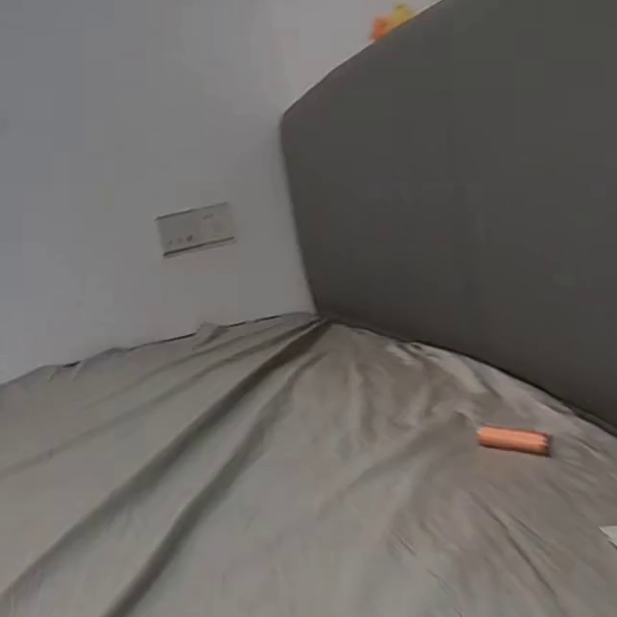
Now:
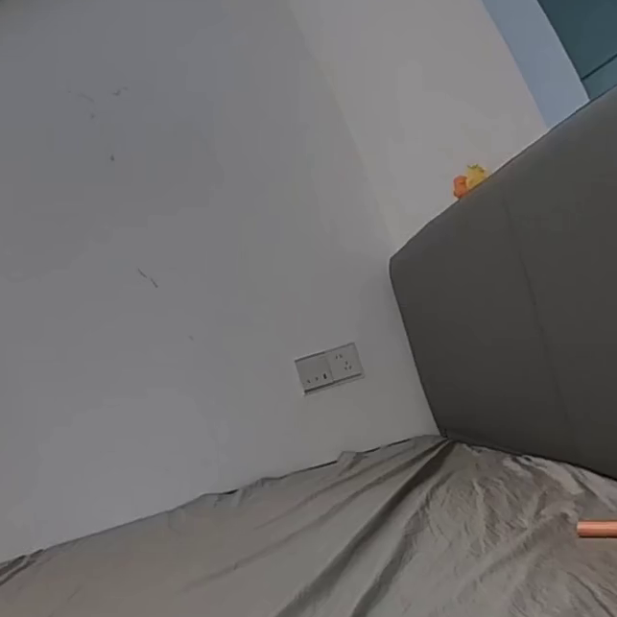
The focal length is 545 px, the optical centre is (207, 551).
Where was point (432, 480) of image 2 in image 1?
[299, 360]
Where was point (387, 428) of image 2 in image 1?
[258, 303]
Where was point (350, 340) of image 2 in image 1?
[224, 199]
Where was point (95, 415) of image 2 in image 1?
out of view
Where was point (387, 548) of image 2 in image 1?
[234, 438]
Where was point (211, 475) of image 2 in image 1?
[52, 345]
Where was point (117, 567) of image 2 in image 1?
out of view
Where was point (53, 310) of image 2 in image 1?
out of view
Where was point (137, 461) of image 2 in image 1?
out of view
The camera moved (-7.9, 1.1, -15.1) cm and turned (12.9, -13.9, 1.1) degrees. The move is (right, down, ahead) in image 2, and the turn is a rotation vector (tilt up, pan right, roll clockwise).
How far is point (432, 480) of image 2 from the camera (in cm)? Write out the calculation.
In image 1: (299, 360)
Lens distortion: too large to triangulate
Estimated depth ≈ 98.4 cm
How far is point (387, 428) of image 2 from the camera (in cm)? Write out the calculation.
In image 1: (258, 303)
Lens distortion: too large to triangulate
Estimated depth ≈ 146.0 cm
